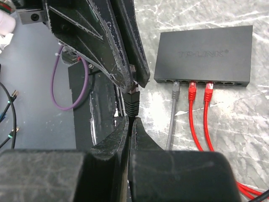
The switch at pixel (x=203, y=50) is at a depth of 11 inches.
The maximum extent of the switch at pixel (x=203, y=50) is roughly 6 inches.
